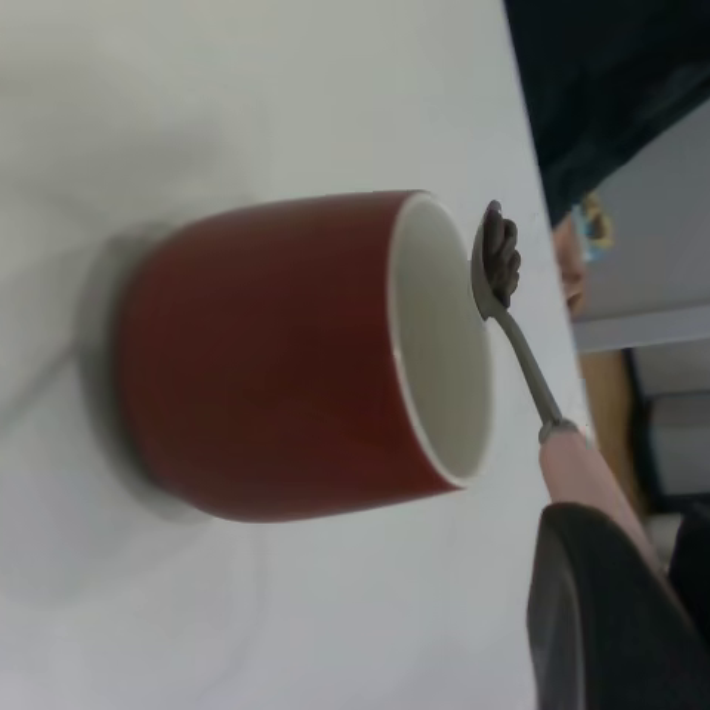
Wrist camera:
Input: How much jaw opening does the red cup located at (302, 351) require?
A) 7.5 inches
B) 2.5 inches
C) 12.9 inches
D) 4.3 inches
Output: D
